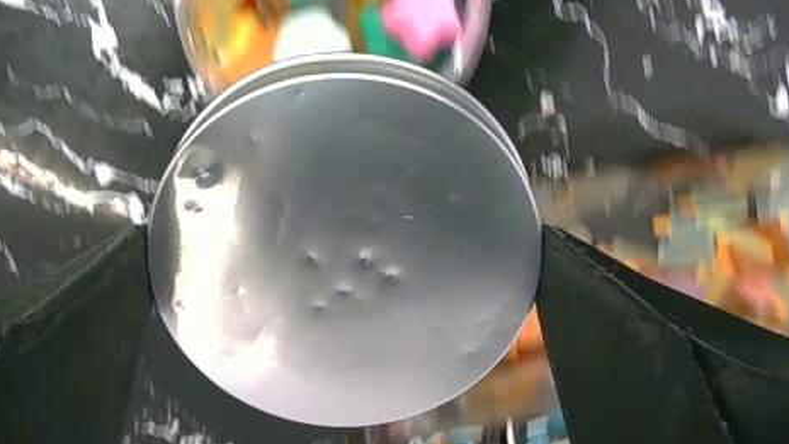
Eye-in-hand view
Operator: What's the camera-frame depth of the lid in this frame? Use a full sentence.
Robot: The lid appears at a camera distance of 5.4 inches.
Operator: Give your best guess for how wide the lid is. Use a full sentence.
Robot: Edge to edge, the lid spans 3.2 inches.
